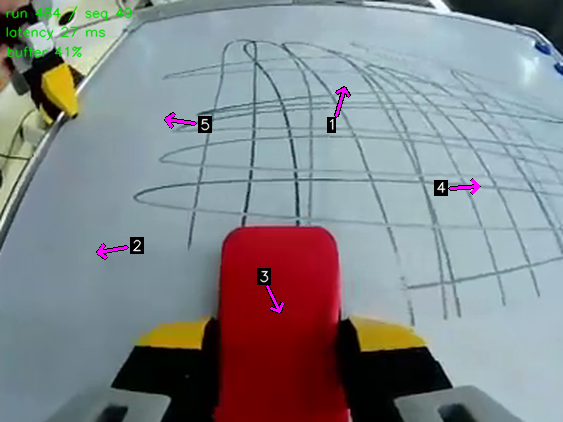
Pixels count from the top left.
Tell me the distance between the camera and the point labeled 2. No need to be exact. The point labeled 2 sits 16 centimetres from the camera.
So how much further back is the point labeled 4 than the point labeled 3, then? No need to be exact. The offset in depth of the point labeled 4 relative to the point labeled 3 is 4 centimetres.
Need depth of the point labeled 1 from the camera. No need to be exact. From the lens, the point labeled 1 is about 22 centimetres away.
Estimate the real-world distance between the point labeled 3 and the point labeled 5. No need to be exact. The point labeled 3 and the point labeled 5 are 16 centimetres apart.
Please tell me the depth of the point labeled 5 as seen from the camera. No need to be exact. From the lens, the point labeled 5 is about 21 centimetres away.
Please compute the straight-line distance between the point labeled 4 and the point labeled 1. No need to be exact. A string stretched from the point labeled 4 to the point labeled 1 would measure 12 centimetres.
